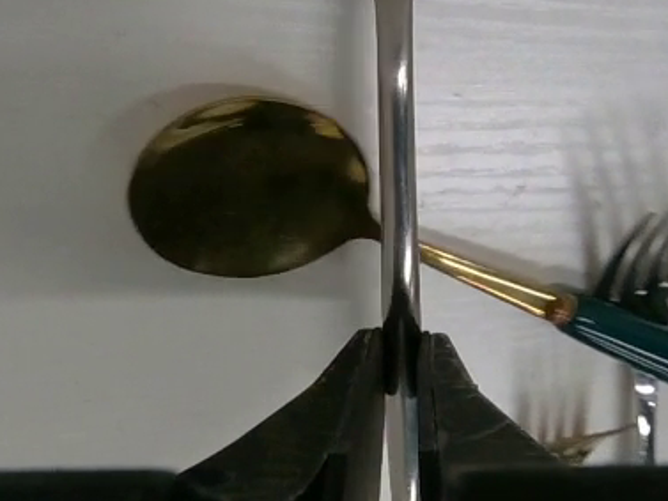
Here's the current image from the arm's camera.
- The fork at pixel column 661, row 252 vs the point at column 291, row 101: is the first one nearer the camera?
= no
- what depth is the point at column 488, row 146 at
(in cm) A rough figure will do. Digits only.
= 14
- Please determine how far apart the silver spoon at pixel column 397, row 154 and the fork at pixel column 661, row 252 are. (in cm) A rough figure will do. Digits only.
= 8
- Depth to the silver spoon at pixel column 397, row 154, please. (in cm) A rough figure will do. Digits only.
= 13
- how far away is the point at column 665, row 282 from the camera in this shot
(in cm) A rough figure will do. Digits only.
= 17
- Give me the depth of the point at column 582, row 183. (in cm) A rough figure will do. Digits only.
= 15
